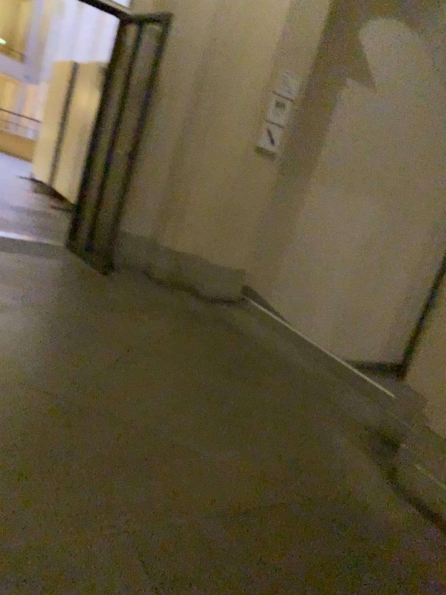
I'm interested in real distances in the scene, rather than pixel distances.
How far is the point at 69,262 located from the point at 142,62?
1.88 meters

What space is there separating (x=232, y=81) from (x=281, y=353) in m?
2.29

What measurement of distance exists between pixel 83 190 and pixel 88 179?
139 mm

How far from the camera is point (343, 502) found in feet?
6.77

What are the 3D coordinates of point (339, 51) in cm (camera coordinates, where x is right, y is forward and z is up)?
(111, 472, 227)

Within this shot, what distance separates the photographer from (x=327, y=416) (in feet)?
9.32

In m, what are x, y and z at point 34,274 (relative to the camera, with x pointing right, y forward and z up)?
(-1.40, 3.73, 0.13)

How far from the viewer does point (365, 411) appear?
2.99 meters

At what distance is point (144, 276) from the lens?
4543 mm

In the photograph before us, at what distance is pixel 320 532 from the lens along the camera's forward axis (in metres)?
1.84

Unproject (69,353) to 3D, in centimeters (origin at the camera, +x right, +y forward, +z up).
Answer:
(-80, 263, -33)

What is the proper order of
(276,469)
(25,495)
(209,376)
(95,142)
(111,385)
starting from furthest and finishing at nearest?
(95,142) > (209,376) > (111,385) > (276,469) > (25,495)

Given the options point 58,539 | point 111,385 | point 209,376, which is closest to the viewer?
point 58,539

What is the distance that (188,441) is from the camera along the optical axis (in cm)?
216

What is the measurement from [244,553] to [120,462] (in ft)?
1.83

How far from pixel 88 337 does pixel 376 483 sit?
172cm

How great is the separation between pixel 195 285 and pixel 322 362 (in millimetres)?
1354

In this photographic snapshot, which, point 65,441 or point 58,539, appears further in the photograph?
point 65,441

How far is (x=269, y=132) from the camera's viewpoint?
4199 mm

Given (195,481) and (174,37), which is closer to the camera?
(195,481)

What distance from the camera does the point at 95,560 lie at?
1423 millimetres

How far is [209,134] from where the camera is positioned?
4293 millimetres
